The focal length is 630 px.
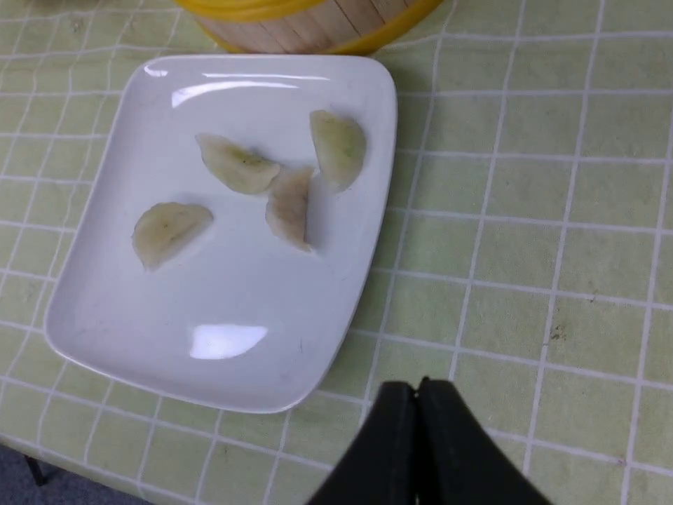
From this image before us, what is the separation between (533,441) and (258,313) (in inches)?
7.35

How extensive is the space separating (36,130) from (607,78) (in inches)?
19.15

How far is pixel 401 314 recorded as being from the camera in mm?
363

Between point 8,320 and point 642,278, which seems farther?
point 8,320

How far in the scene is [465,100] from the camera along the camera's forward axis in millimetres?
388

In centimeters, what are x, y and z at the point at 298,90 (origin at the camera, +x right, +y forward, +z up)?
(-2.6, 44.9, 11.2)

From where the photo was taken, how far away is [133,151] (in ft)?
1.667

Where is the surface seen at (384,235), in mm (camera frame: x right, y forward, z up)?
(29, 385, 10)

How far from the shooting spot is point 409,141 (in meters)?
0.399

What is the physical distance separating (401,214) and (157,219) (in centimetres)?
17.2

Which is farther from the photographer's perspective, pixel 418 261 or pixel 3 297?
pixel 3 297

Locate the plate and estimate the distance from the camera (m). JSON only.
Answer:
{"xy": [212, 294], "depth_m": 0.433}

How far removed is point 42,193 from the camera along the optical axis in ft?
1.851

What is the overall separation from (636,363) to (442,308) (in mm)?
105

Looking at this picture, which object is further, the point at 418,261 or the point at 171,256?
the point at 171,256

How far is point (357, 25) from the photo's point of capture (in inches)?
16.10

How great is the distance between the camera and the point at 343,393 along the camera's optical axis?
1.196ft

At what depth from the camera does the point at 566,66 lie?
363 millimetres
